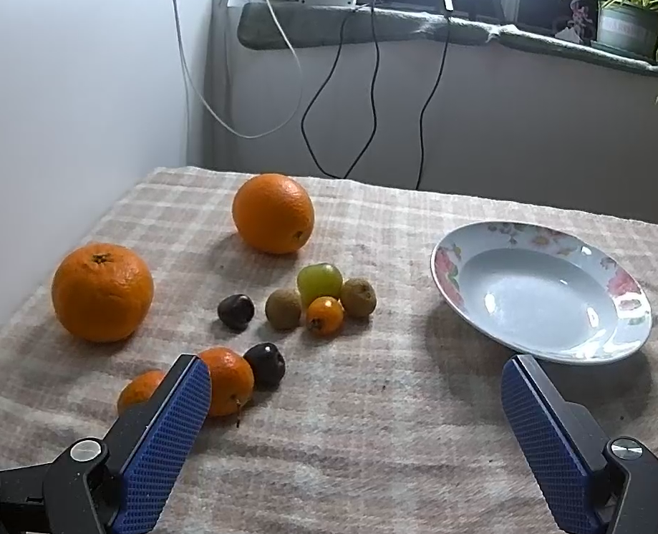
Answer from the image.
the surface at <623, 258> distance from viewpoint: 391 mm
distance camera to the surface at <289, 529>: 178 mm
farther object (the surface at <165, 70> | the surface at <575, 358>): the surface at <165, 70>
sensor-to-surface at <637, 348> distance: 232 mm
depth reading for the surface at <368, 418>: 235 mm
